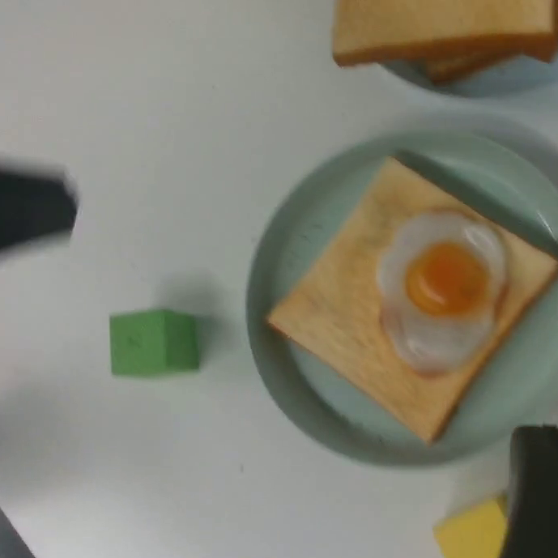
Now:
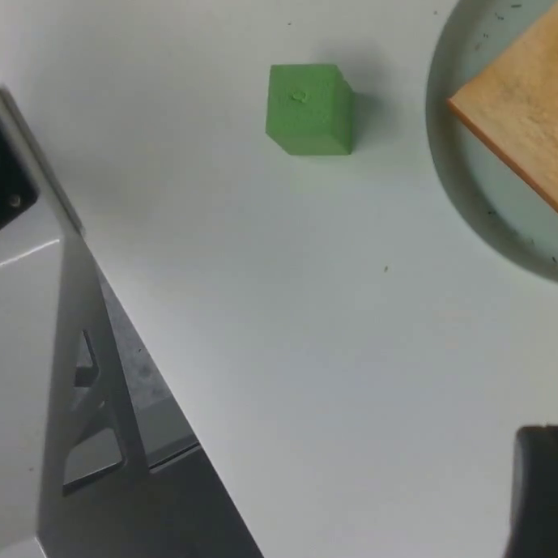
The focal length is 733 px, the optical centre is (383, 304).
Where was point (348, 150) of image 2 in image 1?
[195, 368]
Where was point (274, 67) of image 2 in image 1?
[112, 317]
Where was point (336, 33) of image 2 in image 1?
[173, 266]
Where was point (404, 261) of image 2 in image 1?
[257, 460]
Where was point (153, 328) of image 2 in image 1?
[49, 556]
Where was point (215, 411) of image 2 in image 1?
out of view
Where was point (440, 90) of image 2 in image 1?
[263, 306]
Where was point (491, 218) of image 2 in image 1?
[322, 412]
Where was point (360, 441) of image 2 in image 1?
out of view
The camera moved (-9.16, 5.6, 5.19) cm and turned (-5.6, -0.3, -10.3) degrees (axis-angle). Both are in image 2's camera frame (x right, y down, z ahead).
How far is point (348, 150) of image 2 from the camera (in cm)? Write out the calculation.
Match in image 1: (195, 368)
Lens distortion: small
Without the rotation = (195, 368) rotated by (5.6, 0.3, 10.3) degrees = (197, 262)
Shift in x = 197 - 348 = -151 px
Pixels from centre = 197 - 383 = -186 px
Depth = (focal length × move right - pixels from centre × move ahead) / shift = (733 × (-9.16) - (-186) × 5.19) / (-151) = (-6714.28 - (-965.34)) / (-151) = -5748.94 / (-151) = 38.1 cm
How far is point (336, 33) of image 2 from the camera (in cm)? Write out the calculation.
Match in image 1: (173, 266)
Lens distortion: small
Without the rotation = (173, 266) rotated by (5.6, 0.3, 10.3) degrees = (191, 157)
Shift in x = 191 - 336 = -145 px
Pixels from centre = 191 - 383 = -192 px
Depth = (focal length × move right - pixels from centre × move ahead) / shift = (733 × (-9.16) - (-192) × 5.19) / (-145) = (-6714.28 - (-996.48)) / (-145) = -5717.8 / (-145) = 39.4 cm
